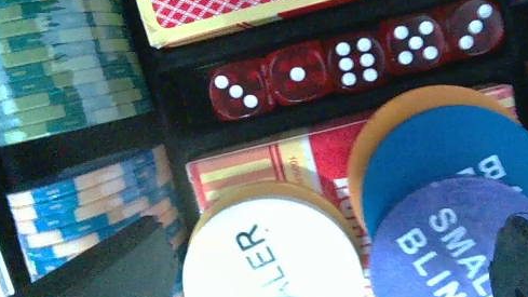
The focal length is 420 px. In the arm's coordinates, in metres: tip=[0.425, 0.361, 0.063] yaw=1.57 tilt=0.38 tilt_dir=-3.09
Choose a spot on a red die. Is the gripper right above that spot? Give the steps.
Red die: at (240, 93)
Going straight down, the gripper lands at: (332, 213)
Offset right in the image ≈ -0.026 m
Offset up in the image ≈ 0.031 m
Image right, in the arm's axes = (cos(yaw), sin(yaw)) = (cos(1.57), sin(1.57)) = (0.001, 1.000)
Image up, in the arm's axes = (-sin(yaw), cos(yaw)) = (-1.000, 0.001)
Move = offset right × image right + offset up × image up = -0.026 × (0.001, 1.000) + 0.031 × (-1.000, 0.001) = (-0.031, -0.026) m
New position = tip + move = (0.425, 0.361) + (-0.031, -0.026) = (0.394, 0.335) m
Length of the move = √((-0.031)² + (-0.026)²) = 0.040 m
Lined up (within 0.02 m)? 0.040 ≥ 0.02, so no
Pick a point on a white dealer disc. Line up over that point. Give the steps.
White dealer disc: at (273, 278)
Going straight down, the gripper lands at: (332, 213)
Offset right in the image ≈ -0.015 m
Offset up in the image ≈ -0.018 m
Image right, in the arm's axes = (cos(yaw), sin(yaw)) = (cos(1.57), sin(1.57)) = (0.001, 1.000)
Image up, in the arm's axes = (-sin(yaw), cos(yaw)) = (-1.000, 0.001)
Move = offset right × image right + offset up × image up = -0.015 × (0.001, 1.000) + (-0.018) × (-1.000, 0.001) = (0.018, -0.015) m
New position = tip + move = (0.425, 0.361) + (0.018, -0.015) = (0.443, 0.346) m
Length of the move = √(0.018² + (-0.015)²) = 0.023 m
Lined up to begin with (within 0.02 m)? 0.023 ≥ 0.02, so no
